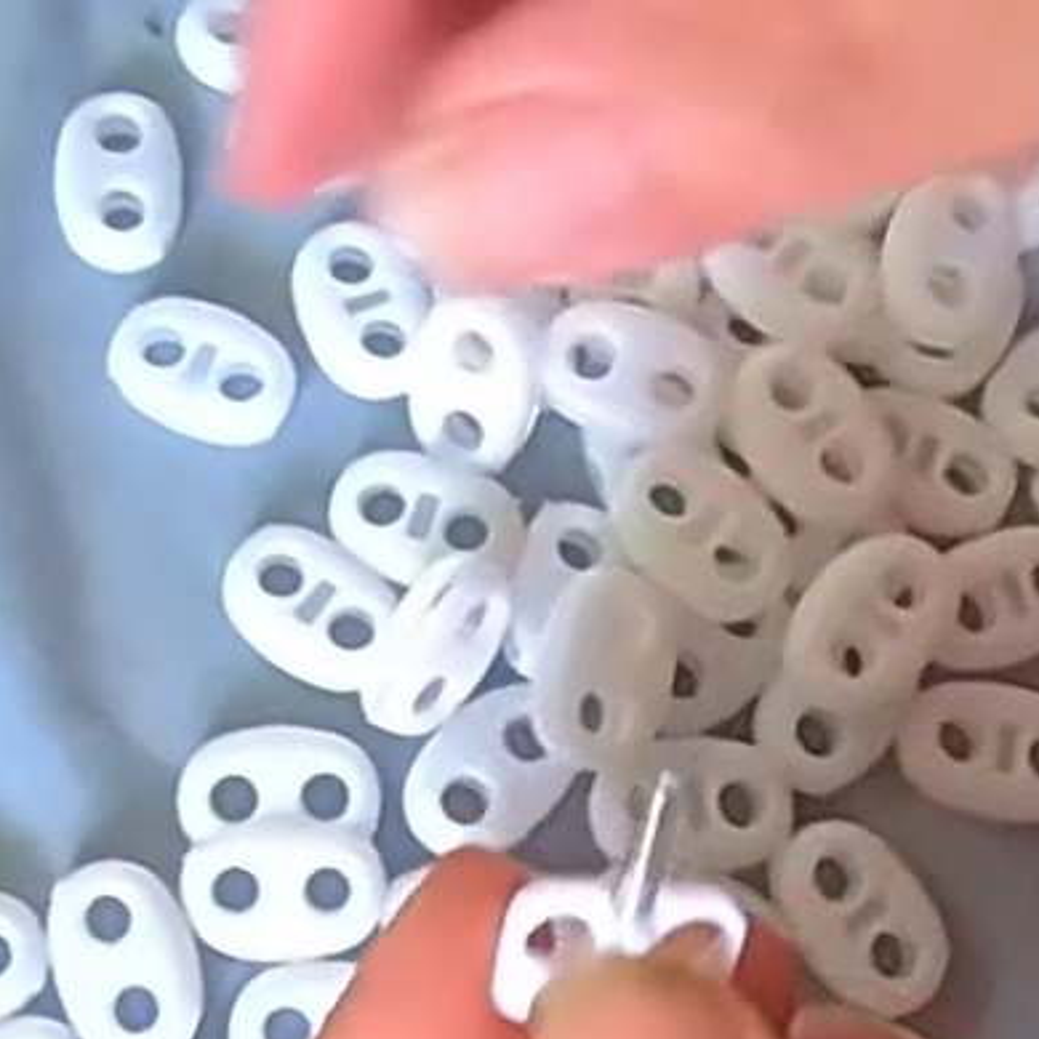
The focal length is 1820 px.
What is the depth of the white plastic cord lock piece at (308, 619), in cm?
20.8
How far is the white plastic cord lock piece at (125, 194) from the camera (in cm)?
21.9
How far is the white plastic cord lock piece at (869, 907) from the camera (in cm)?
20.1
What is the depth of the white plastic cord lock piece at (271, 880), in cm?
19.8
